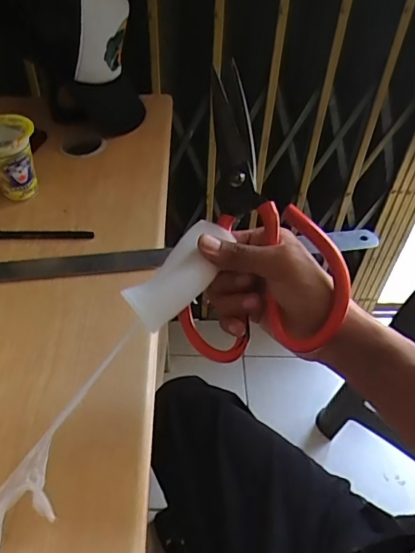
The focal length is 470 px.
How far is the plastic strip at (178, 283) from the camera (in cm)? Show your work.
Edge pixels: (137, 315), (229, 231)
Actual span ≈ 8.6 cm
Span in pixels = √((229 − 137)² + (315 − 231)²) = 125 px
Depth = focal length × actual span ÷ span in pixels = 470 × 8.6 ÷ 125 = 32.3 cm
